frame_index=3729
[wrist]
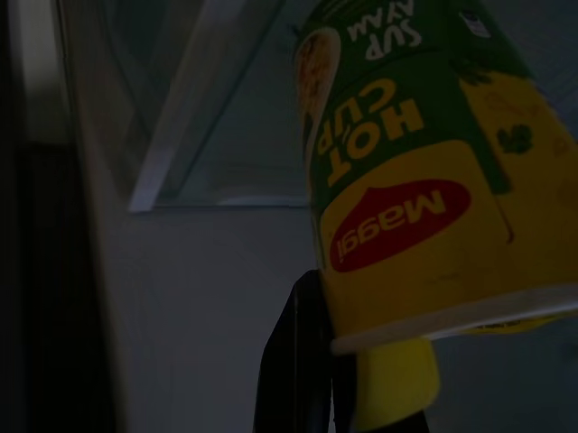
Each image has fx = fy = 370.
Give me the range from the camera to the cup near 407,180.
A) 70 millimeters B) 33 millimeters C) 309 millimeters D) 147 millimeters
A)
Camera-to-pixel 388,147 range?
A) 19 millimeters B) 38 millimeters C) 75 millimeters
C)
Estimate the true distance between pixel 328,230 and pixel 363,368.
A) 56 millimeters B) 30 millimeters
B)
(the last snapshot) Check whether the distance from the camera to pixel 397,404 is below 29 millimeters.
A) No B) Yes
A)
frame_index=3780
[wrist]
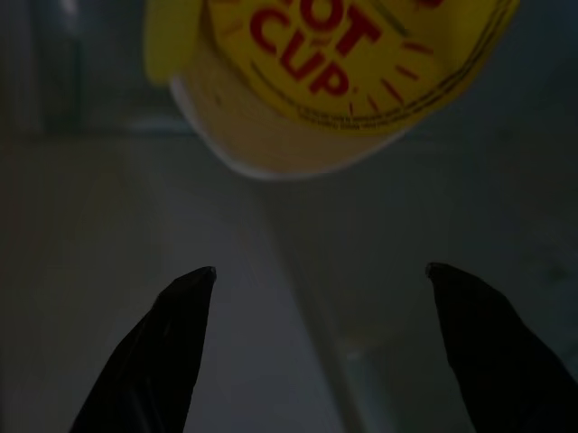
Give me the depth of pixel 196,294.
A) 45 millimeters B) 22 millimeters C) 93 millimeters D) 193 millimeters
C)
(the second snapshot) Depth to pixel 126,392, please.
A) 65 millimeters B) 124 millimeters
A)
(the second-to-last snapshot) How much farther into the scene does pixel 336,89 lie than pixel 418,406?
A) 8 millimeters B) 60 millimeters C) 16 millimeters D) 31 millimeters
D)
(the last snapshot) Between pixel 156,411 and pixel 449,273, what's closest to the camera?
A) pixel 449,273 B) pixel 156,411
B)
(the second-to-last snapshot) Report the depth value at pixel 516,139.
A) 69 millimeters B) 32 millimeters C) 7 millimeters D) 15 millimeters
A)
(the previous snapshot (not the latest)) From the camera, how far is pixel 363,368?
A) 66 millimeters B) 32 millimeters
A)
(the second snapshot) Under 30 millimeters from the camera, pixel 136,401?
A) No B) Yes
A)
